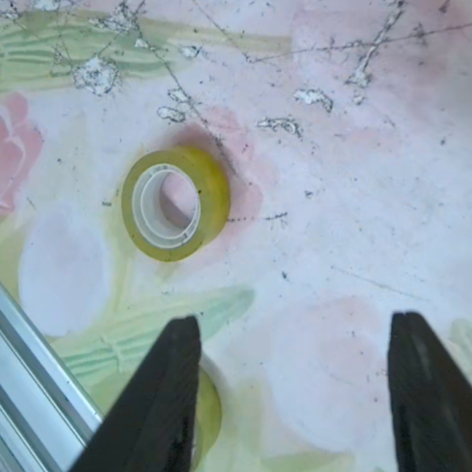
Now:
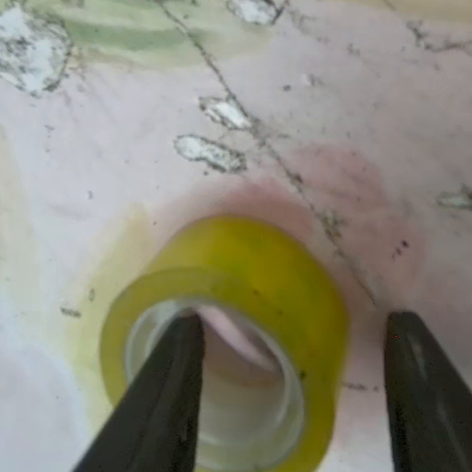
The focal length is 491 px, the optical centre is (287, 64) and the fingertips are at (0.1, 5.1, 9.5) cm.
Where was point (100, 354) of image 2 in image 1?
[118, 224]
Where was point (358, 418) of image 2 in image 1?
[232, 237]
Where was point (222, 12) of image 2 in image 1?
[177, 53]
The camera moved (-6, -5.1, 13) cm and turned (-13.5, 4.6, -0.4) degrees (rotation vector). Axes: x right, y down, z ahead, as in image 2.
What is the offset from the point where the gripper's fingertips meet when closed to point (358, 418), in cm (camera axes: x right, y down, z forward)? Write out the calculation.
Same point in image 1: (232, 237)
Lens distortion: small
Corrected for the turn = (232, 237) rotated by (13.5, -4.6, 0.4) degrees = (195, 116)
Parallax in y = 116 - 418 = -302 px
Pixels from centre = 116 - 64 = 52 px
Depth = (focal length × move down - pixels from centre × move ahead) / parallax = (491 × (-5.1) - 52 × 13) / (-302) = (-2504.1 - 676) / (-302) = -3180.1 / (-302) = 10.5 cm
Right of the camera ≈ 1.5 cm
Down from the camera ≈ 7.1 cm
From the fingertips = (right, down, depth) - fingertips = (1.5, 7.1, 10.5) - (0.1, 5.1, 9.5) = (1.4, 2.0, 1.0) cm
Would closing now pinch that exact spot? no
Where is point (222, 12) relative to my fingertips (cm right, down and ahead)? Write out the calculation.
Same point in image 1: (177, 53)
Lens distortion: small
Corrected for the turn = (177, 53) rotated by (13.5, -4.6, 0.4) degrees = (130, -68)
Parallax in x = 130 - 222 = -92 px
Pixels from centre = 130 - 287 = -157 px
Depth = (focal length × move right - pixels from centre × move ahead) / parallax = (491 × (-6) - (-157) × 13) / (-92) = (-2946 - (-2041)) / (-92) = -905 / (-92) = 9.8 cm
Right of the camera = (x - centre x) × depth / focal length = (222 - 287) × 9.8 / 491 = -1.3 cm
Down from the camera = (y - centre y) × depth / focal length = (12 - 64) × 9.8 / 491 = -1.0 cm
From the fingertips = (right, down, depth) - fingertips = (-1.3, -1.0, 9.8) - (0.1, 5.1, 9.5) = (-1.4, -6.1, 0.3) cm
Would closing now pinch that exact spot? no
